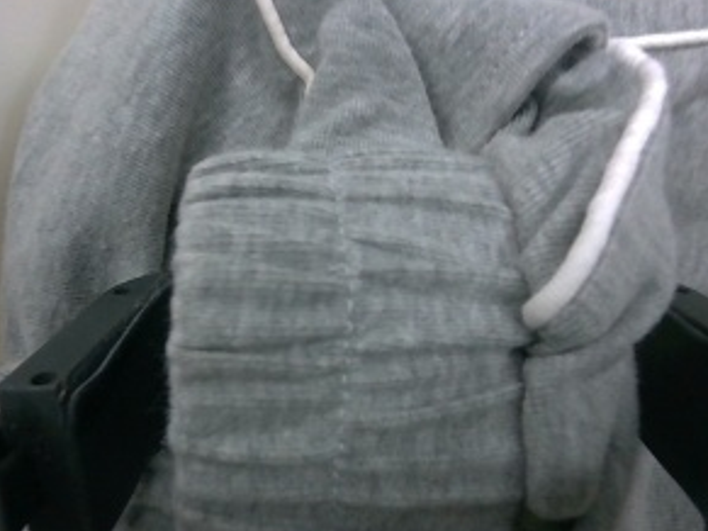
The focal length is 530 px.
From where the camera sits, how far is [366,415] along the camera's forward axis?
0.205 feet

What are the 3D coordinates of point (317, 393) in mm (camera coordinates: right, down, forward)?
(-4, 15, 63)

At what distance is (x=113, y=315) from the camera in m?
0.081

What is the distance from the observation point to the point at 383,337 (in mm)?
64

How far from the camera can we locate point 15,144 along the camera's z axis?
0.146 metres

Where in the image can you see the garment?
(349, 334)

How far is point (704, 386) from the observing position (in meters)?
0.070

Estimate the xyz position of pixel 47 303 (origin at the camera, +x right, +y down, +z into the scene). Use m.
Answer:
(-0.056, 0.007, 0.097)

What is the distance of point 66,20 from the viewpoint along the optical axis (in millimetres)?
157

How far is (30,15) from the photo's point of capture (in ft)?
0.518

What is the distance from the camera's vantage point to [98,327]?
0.078 meters

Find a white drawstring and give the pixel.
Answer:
[614, 188]
